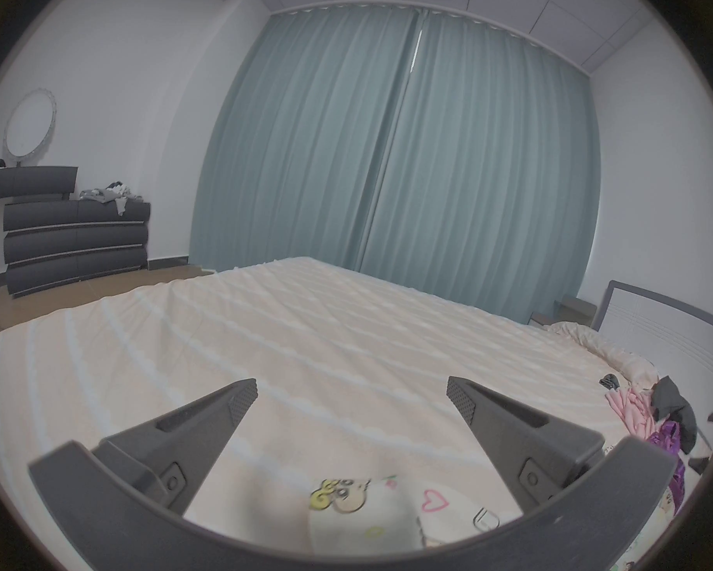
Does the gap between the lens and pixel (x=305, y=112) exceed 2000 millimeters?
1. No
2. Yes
1. No
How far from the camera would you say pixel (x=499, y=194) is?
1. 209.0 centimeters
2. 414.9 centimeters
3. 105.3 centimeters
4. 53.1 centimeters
3. 105.3 centimeters
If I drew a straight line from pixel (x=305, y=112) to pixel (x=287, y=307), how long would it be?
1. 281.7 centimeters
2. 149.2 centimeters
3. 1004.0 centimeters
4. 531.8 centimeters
2. 149.2 centimeters
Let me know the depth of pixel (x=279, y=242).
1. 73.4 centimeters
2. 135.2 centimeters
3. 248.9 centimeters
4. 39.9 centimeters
2. 135.2 centimeters
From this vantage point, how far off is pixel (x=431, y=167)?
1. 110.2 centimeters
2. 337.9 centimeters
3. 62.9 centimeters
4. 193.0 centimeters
1. 110.2 centimeters
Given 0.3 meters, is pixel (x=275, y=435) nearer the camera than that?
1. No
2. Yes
2. Yes
